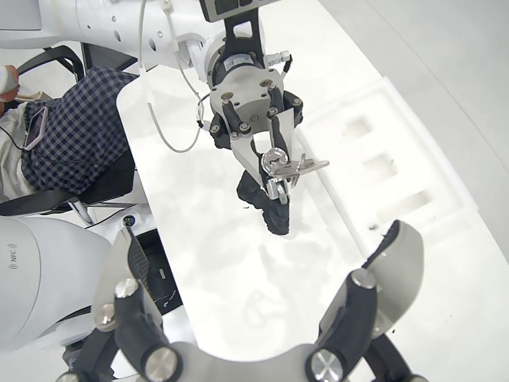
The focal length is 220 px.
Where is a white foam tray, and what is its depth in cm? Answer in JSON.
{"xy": [389, 170], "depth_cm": 40.8}
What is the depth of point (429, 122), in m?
1.008
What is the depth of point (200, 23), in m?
0.250
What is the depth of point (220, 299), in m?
0.455
